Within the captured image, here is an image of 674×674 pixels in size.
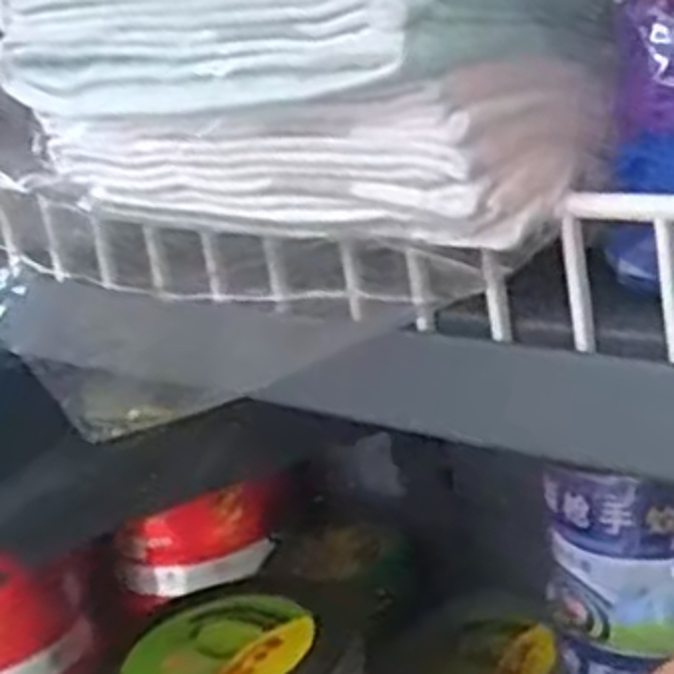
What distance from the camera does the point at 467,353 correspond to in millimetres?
370

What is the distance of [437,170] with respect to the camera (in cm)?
30.2

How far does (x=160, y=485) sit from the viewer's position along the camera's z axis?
2.428 ft

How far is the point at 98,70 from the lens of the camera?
0.368 m

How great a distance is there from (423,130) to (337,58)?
2.8 cm

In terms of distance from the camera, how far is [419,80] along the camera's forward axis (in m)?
0.290

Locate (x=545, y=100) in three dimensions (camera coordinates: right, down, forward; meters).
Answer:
(0.053, -0.060, 0.306)

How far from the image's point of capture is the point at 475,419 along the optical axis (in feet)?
1.247

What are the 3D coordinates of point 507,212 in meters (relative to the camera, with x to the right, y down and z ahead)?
(0.042, -0.031, 0.303)

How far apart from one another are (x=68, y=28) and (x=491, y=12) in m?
0.139

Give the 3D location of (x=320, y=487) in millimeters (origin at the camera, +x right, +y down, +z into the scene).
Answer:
(-11, 111, 943)

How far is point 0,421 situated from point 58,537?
0.086 metres

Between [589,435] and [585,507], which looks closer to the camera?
[589,435]

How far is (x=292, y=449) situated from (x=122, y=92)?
0.580 meters

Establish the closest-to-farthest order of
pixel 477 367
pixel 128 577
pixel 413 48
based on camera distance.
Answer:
1. pixel 413 48
2. pixel 477 367
3. pixel 128 577

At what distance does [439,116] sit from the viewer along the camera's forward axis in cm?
29.6

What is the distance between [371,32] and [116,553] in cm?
68.1

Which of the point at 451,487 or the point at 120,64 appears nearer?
the point at 120,64

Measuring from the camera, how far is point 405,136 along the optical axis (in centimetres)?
30.6

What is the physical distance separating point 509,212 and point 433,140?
2.6 centimetres

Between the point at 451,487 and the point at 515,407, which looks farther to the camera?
the point at 451,487

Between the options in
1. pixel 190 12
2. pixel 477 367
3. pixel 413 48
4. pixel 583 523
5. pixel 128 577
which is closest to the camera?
pixel 413 48

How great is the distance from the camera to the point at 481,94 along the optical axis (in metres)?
0.297
